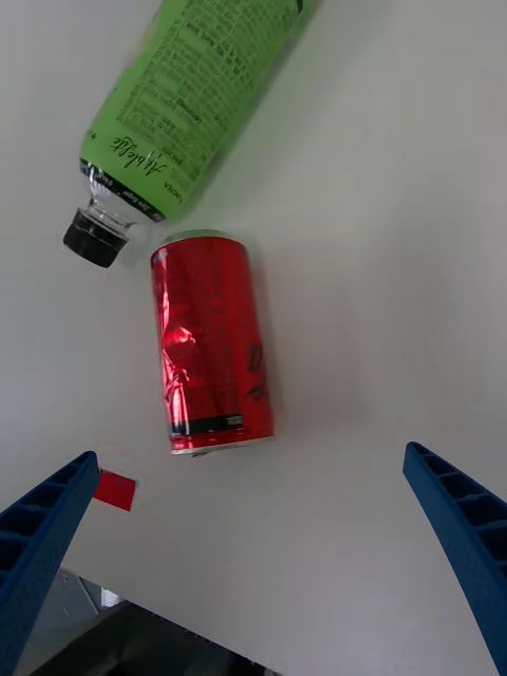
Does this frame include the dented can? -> yes
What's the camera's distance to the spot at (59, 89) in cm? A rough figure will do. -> I'd estimate 32cm.
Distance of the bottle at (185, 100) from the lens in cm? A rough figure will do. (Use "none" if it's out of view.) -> 21cm, roughly.
